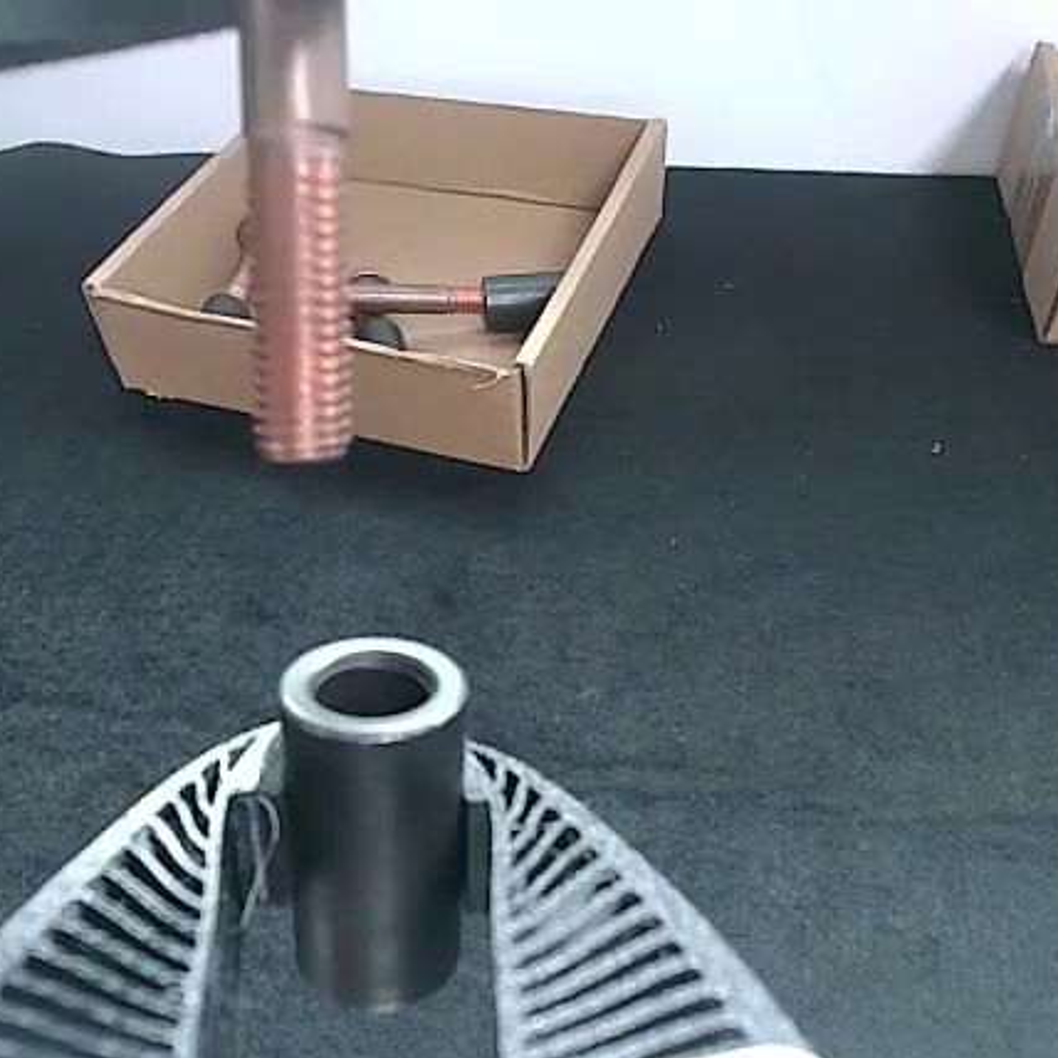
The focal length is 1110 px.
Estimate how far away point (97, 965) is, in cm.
9.2
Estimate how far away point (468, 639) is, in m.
0.30
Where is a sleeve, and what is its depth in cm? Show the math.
Pixel: (372, 844)
Edge pixels: (373, 636), (373, 1009)
Size in pixels = 1009 - 636 = 373 px
True size ~ 4.2 cm
Depth = focal length * true size / size in pixels = 1110 * 4.2 / 373 = 12.5 cm
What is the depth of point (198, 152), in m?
0.51
